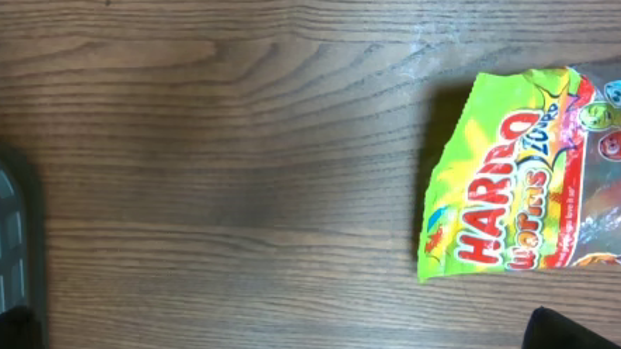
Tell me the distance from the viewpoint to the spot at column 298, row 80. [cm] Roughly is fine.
29

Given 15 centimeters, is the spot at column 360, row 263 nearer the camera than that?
No.

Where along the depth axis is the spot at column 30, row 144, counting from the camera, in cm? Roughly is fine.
30

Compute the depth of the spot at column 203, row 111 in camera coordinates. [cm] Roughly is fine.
30

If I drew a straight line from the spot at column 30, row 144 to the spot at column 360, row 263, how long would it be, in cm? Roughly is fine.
24

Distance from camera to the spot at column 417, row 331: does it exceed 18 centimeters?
Yes.

